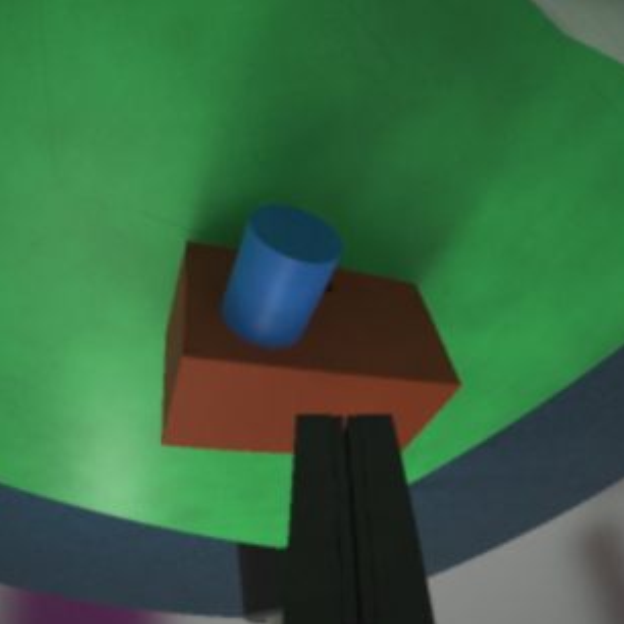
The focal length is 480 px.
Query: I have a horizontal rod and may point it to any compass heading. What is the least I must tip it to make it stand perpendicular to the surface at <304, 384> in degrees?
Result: About 90 degrees
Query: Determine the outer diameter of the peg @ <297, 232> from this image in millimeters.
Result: About 21 mm
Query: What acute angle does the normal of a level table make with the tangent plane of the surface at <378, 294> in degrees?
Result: About 0 degrees
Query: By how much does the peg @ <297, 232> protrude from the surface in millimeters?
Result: About 25 mm
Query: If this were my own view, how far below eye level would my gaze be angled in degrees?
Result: About 44 degrees
